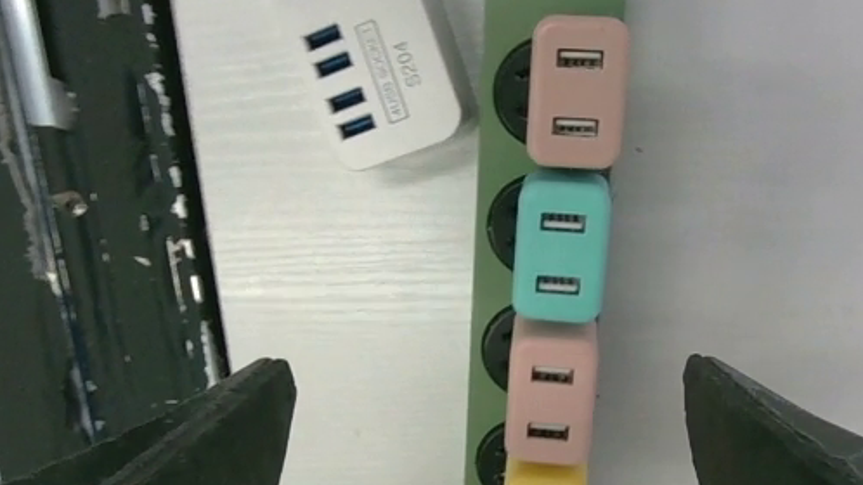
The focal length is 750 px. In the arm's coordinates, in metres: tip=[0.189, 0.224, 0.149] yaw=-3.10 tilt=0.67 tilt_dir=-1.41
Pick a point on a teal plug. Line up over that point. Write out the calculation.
Teal plug: at (564, 210)
Where the gripper would land: (508, 293)
Offset right in the image: about 0.015 m
Offset up in the image: about 0.024 m
Image right, in the arm's axes = (cos(yaw), sin(yaw)) = (cos(-3.10), sin(-3.10)) = (-0.999, -0.042)
Image up, in the arm's axes = (-sin(yaw), cos(yaw)) = (0.042, -0.999)
Move = offset right * image right + offset up * image up = 0.015 * (-0.999, -0.042) + 0.024 * (0.042, -0.999) = (-0.014, -0.025) m
New position = tip + move = (0.189, 0.224) + (-0.014, -0.025) = (0.175, 0.199) m
Distance to move = sqrt((-0.014)^2 + (-0.025)^2) = 0.029 m
Lined up before the move (within 0.02 m)? 0.029 >= 0.02, so no
